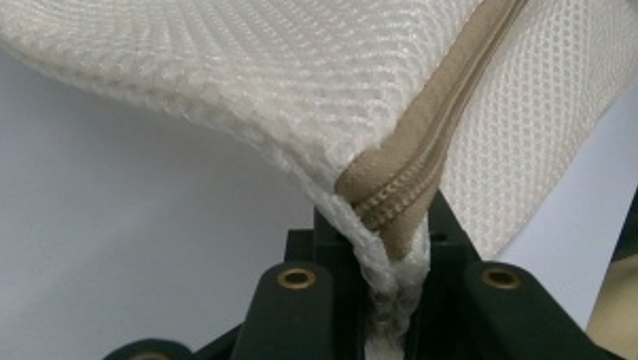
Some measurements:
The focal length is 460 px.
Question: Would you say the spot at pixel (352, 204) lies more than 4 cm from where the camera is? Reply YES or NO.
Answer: YES

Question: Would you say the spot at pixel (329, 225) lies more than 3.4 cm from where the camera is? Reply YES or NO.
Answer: YES

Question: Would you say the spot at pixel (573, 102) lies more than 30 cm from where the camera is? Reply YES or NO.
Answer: NO

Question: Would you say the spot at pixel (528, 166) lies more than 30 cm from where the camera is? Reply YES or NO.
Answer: NO

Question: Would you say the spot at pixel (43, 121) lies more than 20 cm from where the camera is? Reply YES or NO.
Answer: NO

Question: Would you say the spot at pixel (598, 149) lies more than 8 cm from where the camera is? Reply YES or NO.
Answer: YES

